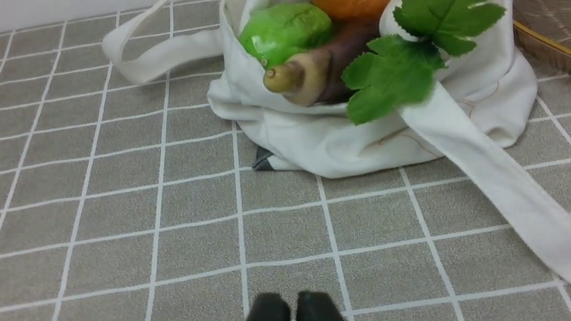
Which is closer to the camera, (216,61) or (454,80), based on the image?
(454,80)

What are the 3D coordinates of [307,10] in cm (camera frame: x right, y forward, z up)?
(1.3, 37.2, 9.0)

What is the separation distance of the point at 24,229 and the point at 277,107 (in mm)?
153

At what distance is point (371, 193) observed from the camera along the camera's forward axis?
1.062 feet

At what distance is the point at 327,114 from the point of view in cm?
32.3

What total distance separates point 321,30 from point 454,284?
0.17 m

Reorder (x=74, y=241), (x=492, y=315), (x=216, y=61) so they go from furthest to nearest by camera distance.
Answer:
(x=216, y=61)
(x=74, y=241)
(x=492, y=315)

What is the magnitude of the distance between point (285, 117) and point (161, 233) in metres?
0.09

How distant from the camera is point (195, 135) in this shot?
0.38 metres

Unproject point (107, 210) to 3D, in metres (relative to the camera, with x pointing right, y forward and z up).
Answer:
(-0.099, 0.338, -0.027)

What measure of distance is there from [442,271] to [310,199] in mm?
80

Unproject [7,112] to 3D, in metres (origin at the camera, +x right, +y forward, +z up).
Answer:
(-0.191, 0.424, 0.033)

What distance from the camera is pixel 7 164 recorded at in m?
0.38

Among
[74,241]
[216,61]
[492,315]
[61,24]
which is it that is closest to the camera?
[492,315]

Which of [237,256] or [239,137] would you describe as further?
[239,137]

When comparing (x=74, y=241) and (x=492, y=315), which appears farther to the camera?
(x=74, y=241)

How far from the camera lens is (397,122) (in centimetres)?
30.6

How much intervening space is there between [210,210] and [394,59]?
12.3 cm

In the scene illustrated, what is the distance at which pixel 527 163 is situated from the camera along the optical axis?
32.8 centimetres

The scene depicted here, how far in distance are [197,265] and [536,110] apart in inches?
8.39

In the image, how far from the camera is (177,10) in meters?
0.51

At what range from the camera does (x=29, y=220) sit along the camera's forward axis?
13.28 inches

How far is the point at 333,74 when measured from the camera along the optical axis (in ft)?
1.00
